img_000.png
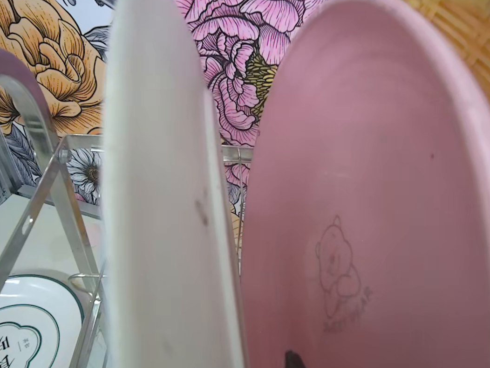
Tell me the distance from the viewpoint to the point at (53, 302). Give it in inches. 18.5 inches
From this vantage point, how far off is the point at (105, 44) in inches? 16.9 inches
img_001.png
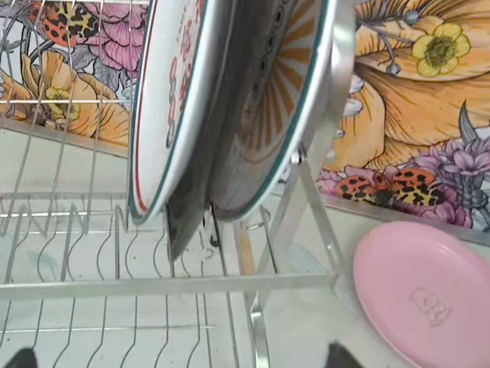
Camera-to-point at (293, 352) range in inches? 20.4 inches
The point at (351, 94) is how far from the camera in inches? 22.4 inches
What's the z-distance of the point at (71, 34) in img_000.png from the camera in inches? 17.0 inches
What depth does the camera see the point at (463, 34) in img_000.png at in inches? 4.7 inches
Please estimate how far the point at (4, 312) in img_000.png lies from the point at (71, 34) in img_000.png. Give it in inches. 14.8 inches
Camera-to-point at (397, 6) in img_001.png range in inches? 19.0 inches
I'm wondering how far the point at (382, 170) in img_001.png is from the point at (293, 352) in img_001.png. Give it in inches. 11.1 inches
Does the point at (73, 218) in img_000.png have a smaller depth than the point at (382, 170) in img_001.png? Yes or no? yes
